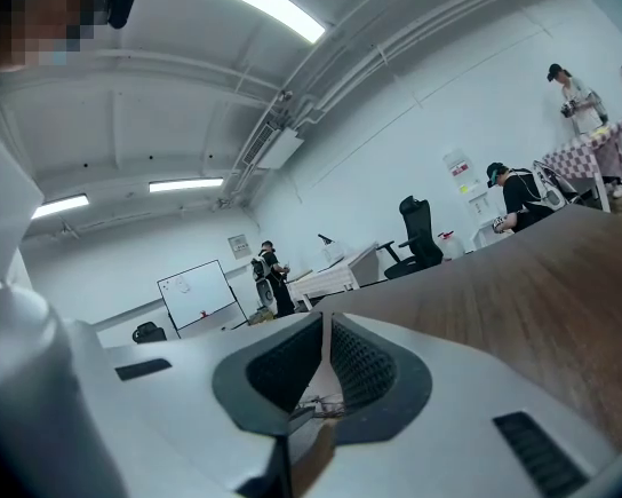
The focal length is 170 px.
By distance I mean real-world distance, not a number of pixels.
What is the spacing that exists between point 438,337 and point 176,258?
422.5 centimetres

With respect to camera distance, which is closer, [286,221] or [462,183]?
[462,183]

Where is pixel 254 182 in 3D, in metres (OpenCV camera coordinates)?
(-1.424, -1.612, 4.020)

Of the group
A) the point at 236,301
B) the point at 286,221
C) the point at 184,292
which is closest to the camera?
the point at 184,292

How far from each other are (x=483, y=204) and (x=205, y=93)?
11.592 feet

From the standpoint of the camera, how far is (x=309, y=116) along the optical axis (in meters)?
2.12

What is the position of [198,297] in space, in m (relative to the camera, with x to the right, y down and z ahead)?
(-2.041, 0.896, 2.873)

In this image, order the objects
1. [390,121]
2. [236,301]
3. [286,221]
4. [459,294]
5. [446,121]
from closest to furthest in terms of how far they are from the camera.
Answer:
[459,294] → [446,121] → [390,121] → [236,301] → [286,221]

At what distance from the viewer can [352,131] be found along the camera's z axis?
225.8cm

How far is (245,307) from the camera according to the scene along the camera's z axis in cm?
385.4

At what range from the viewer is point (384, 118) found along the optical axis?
1.89 metres

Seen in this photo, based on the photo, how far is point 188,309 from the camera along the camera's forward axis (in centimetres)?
269.7

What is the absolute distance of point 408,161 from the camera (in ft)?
6.17

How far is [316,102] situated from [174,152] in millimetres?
2437

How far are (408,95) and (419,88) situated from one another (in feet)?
0.56

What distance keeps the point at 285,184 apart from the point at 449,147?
119.39 inches

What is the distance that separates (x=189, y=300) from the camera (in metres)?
2.76

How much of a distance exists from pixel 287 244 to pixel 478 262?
372.3 cm

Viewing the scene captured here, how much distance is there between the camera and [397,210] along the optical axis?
86.15 inches

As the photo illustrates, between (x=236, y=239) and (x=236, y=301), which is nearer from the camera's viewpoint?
(x=236, y=301)

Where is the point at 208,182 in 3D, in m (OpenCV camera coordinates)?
(-1.751, -1.077, 2.603)

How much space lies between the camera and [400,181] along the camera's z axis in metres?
2.04

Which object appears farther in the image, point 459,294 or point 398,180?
point 398,180
